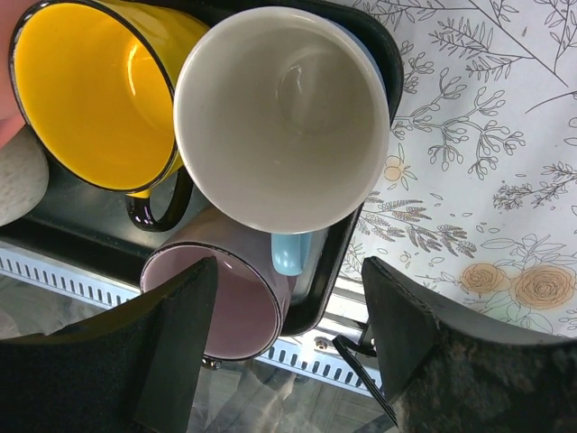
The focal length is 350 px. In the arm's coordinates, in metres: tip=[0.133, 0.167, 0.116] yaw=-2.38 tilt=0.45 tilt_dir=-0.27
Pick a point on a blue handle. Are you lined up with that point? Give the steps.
Blue handle: at (290, 253)
Spot straight below the gripper: (297, 249)
Error right in the image ≈ -0.003 m
Error up in the image ≈ -0.003 m
Image right, in the arm's axes = (cos(yaw), sin(yaw)) = (cos(-2.38), sin(-2.38)) = (-0.724, -0.690)
Image up, in the arm's axes = (-sin(yaw), cos(yaw)) = (0.690, -0.724)
Move = error right × image right + error up × image up = -0.003 × (-0.724, -0.690) + (-0.003) × (0.690, -0.724) = (0.000, 0.004) m
Goal = tip + move = (0.133, 0.167) + (0.000, 0.004) = (0.133, 0.171) m
Length of the move = √(0.000² + 0.004²) = 0.004 m
Lined up (within 0.02 m)? 0.004 < 0.02, so yes
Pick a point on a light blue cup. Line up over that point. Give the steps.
Light blue cup: at (281, 113)
Spot straight below the gripper: (297, 249)
Error right in the image ≈ -0.030 m
Error up in the image ≈ 0.042 m
Image right, in the arm's axes = (cos(yaw), sin(yaw)) = (cos(-2.38), sin(-2.38)) = (-0.724, -0.690)
Image up, in the arm's axes = (-sin(yaw), cos(yaw)) = (0.690, -0.724)
Move = error right × image right + error up × image up = -0.030 × (-0.724, -0.690) + 0.042 × (0.690, -0.724) = (0.051, -0.010) m
Goal = tip + move = (0.133, 0.167) + (0.051, -0.010) = (0.184, 0.157) m
Length of the move = √(0.051² + (-0.010)²) = 0.052 m
Lined up already (within 0.02 m)? 0.052 ≥ 0.02, so no
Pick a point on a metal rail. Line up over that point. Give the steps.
Metal rail: at (297, 365)
Spot straight below the gripper: (297, 249)
Error right in the image ≈ -0.024 m
Error up in the image ≈ -0.199 m
Image right, in the arm's axes = (cos(yaw), sin(yaw)) = (cos(-2.38), sin(-2.38)) = (-0.724, -0.690)
Image up, in the arm's axes = (-sin(yaw), cos(yaw)) = (0.690, -0.724)
Move = error right × image right + error up × image up = -0.024 × (-0.724, -0.690) + (-0.199) × (0.690, -0.724) = (-0.120, 0.161) m
Goal = tip + move = (0.133, 0.167) + (-0.120, 0.161) = (0.013, 0.328) m
Length of the move = √((-0.120)² + 0.161²) = 0.201 m
Lined up already (within 0.02 m)? 0.201 ≥ 0.02, so no
